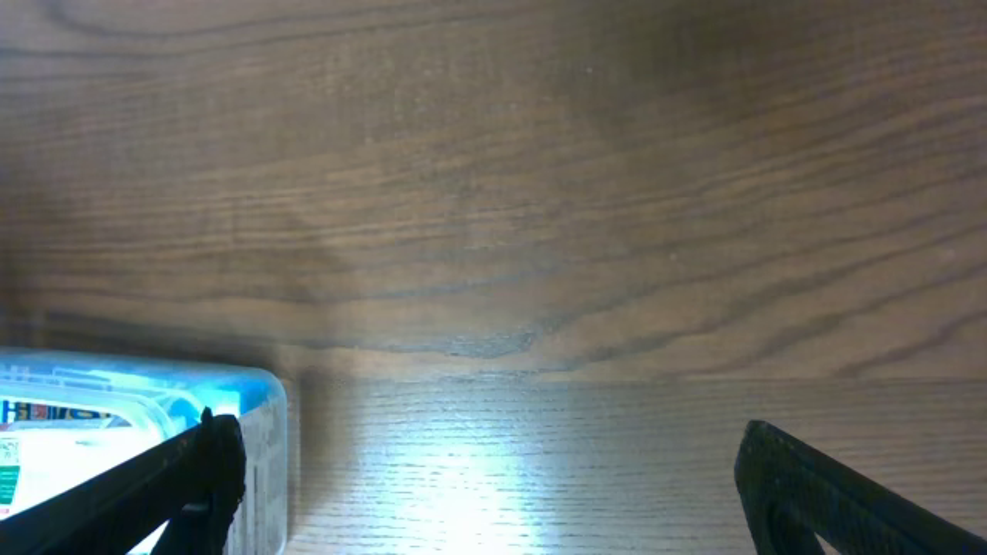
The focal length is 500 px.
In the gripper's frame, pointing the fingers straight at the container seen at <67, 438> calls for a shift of 22 centimetres left and 11 centimetres down.
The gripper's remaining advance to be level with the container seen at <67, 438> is 12 centimetres.
